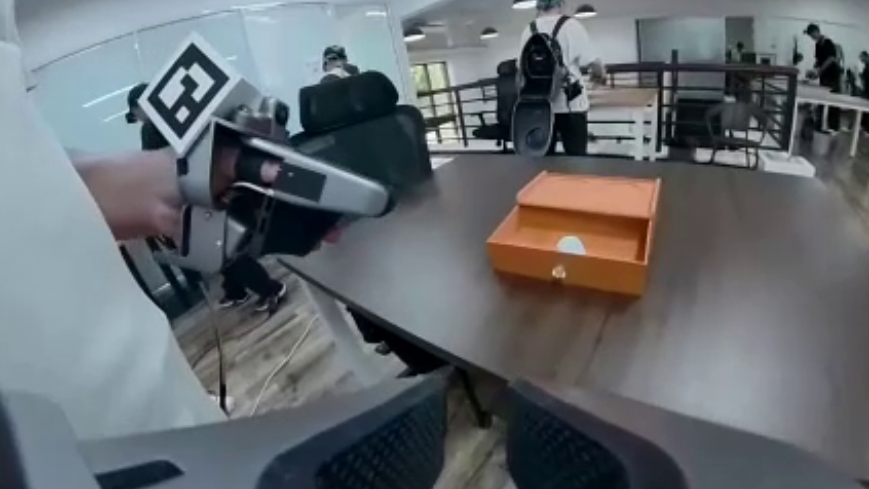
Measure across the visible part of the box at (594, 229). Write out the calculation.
True size ≈ 26.6 cm
Edge pixels: (508, 217), (652, 238)
Size in pixels = sqrt((652 - 508)^2 + (238 - 217)^2) = 146 px
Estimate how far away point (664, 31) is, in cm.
419.6
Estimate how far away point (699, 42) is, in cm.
399.5
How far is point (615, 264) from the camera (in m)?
0.40
